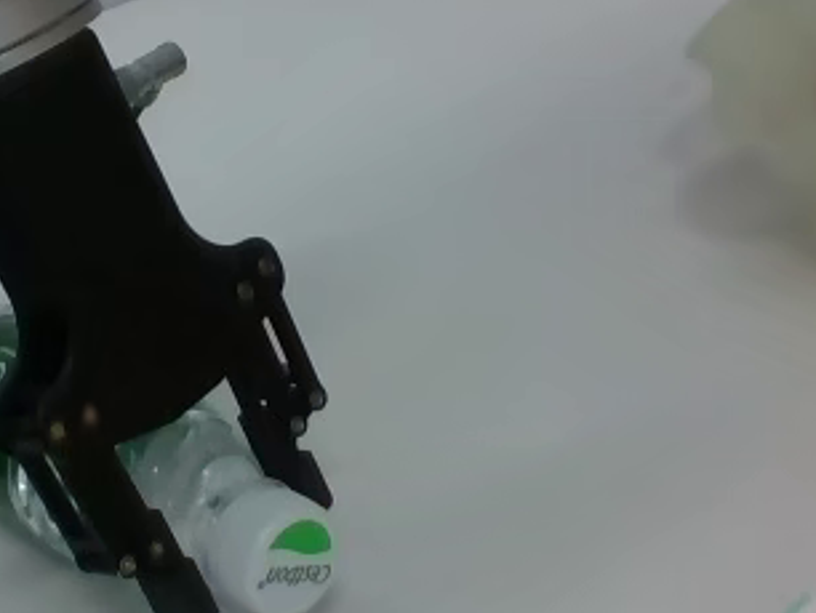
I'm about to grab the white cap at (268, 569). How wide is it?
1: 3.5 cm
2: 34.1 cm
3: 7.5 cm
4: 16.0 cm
1: 3.5 cm
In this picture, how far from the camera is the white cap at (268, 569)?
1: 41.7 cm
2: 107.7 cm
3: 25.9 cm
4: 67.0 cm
1: 41.7 cm
